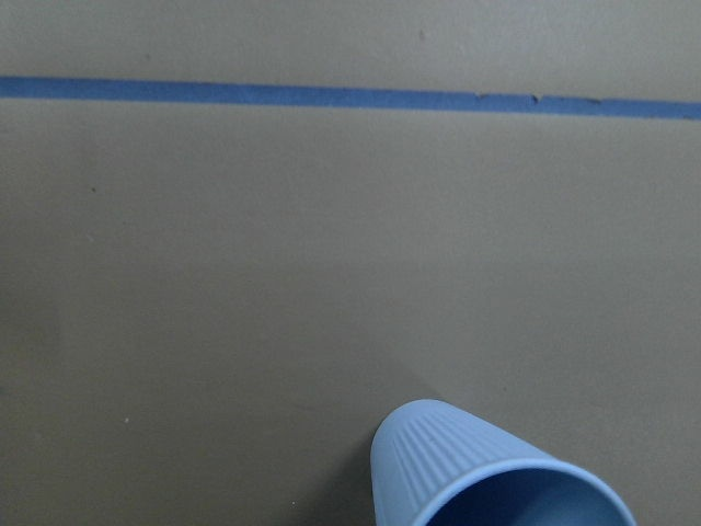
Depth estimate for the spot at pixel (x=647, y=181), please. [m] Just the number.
0.28
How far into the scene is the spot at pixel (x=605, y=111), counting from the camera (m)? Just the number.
0.27
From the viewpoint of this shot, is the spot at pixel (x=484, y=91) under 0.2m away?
No
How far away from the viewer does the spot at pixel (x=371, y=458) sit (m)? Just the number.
0.25
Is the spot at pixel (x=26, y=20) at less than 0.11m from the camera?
No
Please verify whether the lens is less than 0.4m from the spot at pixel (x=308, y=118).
Yes
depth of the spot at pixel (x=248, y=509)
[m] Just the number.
0.25
